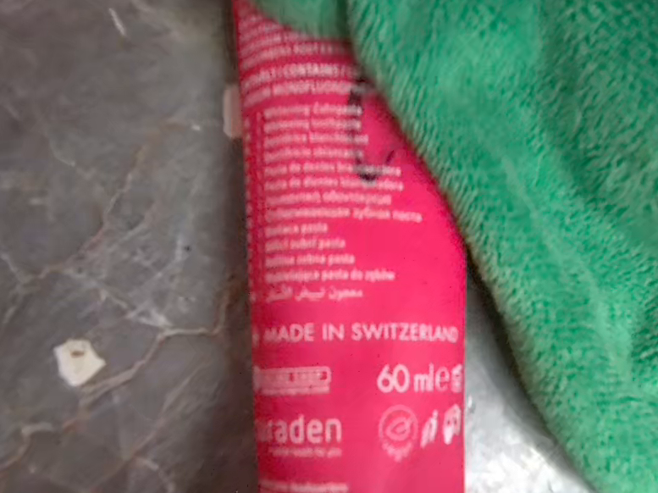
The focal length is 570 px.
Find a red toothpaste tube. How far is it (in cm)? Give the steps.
Position in the image: (353, 238)
Edges: (255, 404), (463, 394)
Apparent span = sqrt((463 - 255)^2 + (404 - 394)^2) = 208 px
Physical span: about 3.1 cm
Depth = focal length * physical span / apparent span = 570 * 3.1 / 208 = 8.5 cm
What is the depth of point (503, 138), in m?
0.086
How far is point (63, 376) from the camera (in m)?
0.094
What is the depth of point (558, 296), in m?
0.093
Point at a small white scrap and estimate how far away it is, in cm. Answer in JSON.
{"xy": [82, 365], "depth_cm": 9.5}
